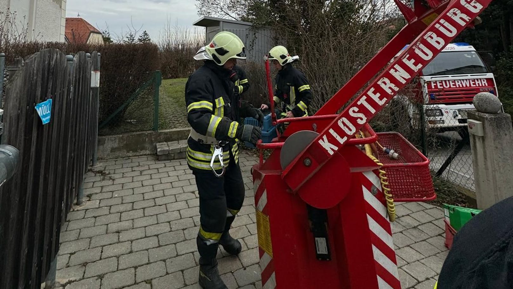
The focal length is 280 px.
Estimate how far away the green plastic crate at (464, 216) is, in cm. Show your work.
Edges: (442, 205), (481, 211)
Actual size ≈ 36.6 cm
Size in the image = √((481 - 442)² + (211 - 205)²) = 39 px
Depth = focal length · actual size / size in the image = 280 · 36.6 / 39 = 262.8 cm
